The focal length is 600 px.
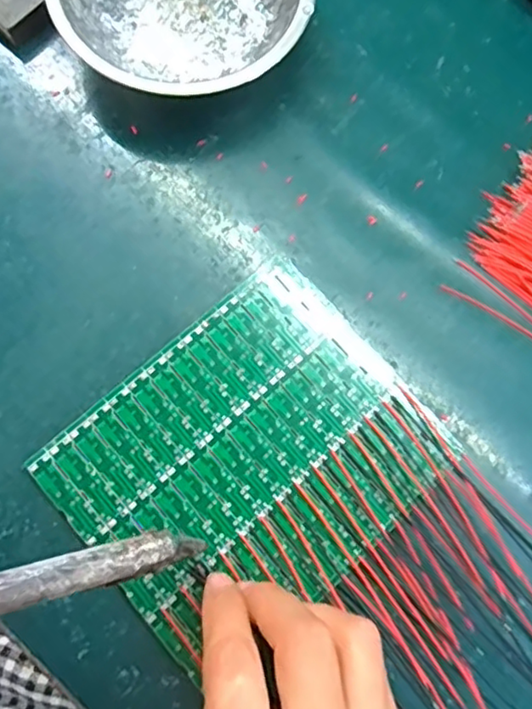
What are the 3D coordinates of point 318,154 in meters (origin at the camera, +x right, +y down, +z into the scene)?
(0.028, -0.106, 0.311)

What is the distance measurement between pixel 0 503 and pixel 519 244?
274 mm

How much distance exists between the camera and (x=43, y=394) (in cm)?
28.6

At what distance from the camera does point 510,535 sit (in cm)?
28.2

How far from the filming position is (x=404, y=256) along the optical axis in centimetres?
30.4

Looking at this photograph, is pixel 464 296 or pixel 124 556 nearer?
pixel 124 556

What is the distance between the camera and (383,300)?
11.83 inches

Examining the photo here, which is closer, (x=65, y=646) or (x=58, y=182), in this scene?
(x=65, y=646)

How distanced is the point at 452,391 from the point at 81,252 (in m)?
0.194

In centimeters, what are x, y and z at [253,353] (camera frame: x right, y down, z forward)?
(-0.6, -0.1, 28.0)

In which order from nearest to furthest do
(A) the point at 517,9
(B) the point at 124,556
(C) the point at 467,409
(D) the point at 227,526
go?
(B) the point at 124,556
(D) the point at 227,526
(C) the point at 467,409
(A) the point at 517,9

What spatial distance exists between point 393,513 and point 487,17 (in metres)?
0.273

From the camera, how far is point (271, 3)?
0.309m

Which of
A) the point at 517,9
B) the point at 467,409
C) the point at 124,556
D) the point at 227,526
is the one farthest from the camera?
the point at 517,9

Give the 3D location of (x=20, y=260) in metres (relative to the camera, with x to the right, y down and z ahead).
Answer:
(-0.121, -0.047, 0.295)

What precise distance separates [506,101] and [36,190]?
25.4cm

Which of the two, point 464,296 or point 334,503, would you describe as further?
point 464,296

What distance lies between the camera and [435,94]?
0.318 m

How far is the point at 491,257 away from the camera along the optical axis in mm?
302

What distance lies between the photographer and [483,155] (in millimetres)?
315

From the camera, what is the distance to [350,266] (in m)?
0.303

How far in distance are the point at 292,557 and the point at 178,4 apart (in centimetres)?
28.9

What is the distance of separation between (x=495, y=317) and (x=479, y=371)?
28mm
